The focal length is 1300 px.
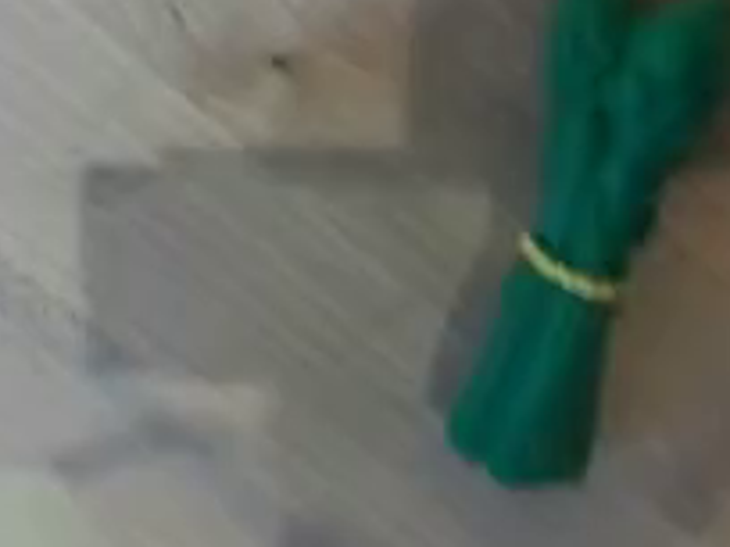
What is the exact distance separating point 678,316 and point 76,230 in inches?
4.68

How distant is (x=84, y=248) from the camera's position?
0.251 meters

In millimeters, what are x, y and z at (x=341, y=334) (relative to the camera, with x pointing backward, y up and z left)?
(-260, -12, 5)

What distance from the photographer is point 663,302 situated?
0.853 feet

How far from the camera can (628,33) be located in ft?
0.730

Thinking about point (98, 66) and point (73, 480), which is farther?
point (73, 480)

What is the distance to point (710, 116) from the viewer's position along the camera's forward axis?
0.226 m

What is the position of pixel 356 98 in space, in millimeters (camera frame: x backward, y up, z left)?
(-243, 32, 2)

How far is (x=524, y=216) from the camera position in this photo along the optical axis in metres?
0.252

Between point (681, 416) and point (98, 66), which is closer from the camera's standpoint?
point (98, 66)

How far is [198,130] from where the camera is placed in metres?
0.244

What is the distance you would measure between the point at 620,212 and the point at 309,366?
0.071m

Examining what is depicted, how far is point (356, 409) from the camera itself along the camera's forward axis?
0.266 metres

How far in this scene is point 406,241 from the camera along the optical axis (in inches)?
9.96

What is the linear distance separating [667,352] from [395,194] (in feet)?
0.211

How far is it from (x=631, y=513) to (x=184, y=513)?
0.310ft

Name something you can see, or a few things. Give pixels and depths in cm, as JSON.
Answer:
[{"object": "dark-green vegetable", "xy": [595, 212], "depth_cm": 22.9}]
